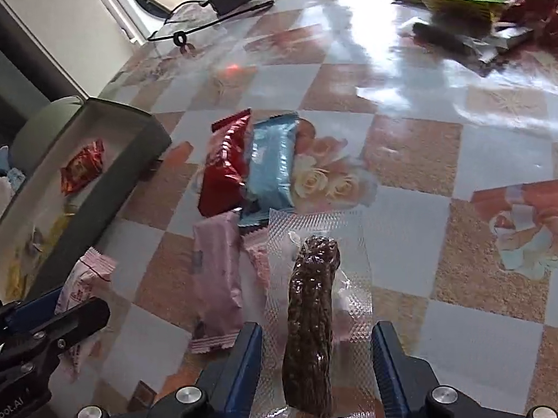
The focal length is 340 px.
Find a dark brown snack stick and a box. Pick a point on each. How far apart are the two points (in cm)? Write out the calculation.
Dark brown snack stick: at (306, 357), depth ≈ 11.2 cm
Box: at (137, 146), depth ≈ 26.5 cm
Offset across the image ≈ 20.1 cm
Depth offset = 26.5 − 11.2 = 15.3 cm
Straight-line distance = √(offset across the image² + depth offset²) = √(20.1² + 15.3²) = 25.3 cm
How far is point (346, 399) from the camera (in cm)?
16.0
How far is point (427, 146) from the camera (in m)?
0.211
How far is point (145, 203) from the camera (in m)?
0.267
